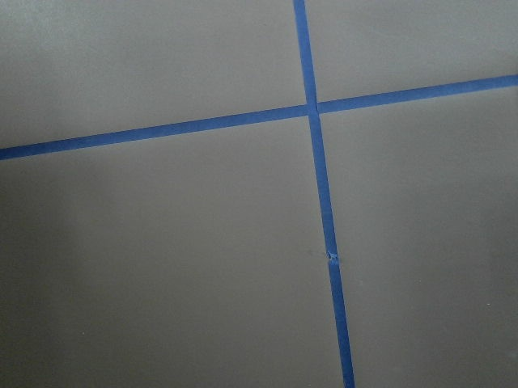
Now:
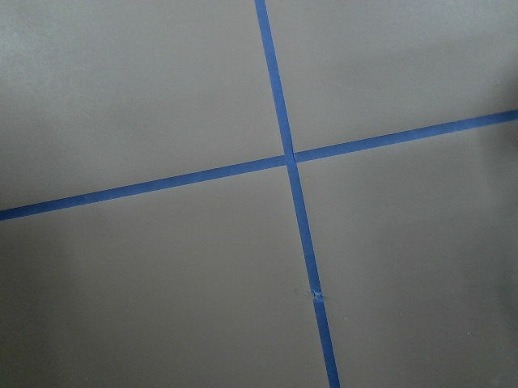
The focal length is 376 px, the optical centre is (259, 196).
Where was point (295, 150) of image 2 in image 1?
[319, 100]
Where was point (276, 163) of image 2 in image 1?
[297, 113]
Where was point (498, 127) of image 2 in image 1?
out of view
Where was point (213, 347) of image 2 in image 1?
[219, 306]
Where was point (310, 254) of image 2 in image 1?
[328, 213]
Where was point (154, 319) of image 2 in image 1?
[157, 274]
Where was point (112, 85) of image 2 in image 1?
[119, 16]
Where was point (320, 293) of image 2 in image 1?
[335, 254]
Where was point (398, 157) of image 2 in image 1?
[430, 113]
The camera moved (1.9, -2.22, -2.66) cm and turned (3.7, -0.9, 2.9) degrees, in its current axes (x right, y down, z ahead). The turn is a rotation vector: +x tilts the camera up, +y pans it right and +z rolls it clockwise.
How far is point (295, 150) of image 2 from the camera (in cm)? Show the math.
Match in image 1: (319, 100)
Lens distortion: small
With the camera's turn undone = (319, 100) rotated by (-3.7, 0.9, -2.9) degrees = (320, 122)
Parallax in y = 122 − 150 = -28 px
Pixels from centre = 122 − 196 = -74 px
Depth = (focal length × move down − pixels from centre × move ahead) ÷ parallax = (376 × (-2.22) − (-74) × (-2.66)) ÷ (-28) = (-834.72 − 196.84) ÷ (-28) = -1031.56 ÷ (-28) = 36.8 cm
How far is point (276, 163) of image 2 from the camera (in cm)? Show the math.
Match in image 1: (297, 113)
Lens distortion: small
With the camera's turn undone = (297, 113) rotated by (-3.7, 0.9, -2.9) degrees = (299, 136)
Parallax in y = 136 − 163 = -27 px
Pixels from centre = 136 − 196 = -60 px
Depth = (focal length × move down − pixels from centre × move ahead) ÷ parallax = (376 × (-2.22) − (-60) × (-2.66)) ÷ (-27) = (-834.72 − 159.6) ÷ (-27) = -994.32 ÷ (-27) = 36.8 cm
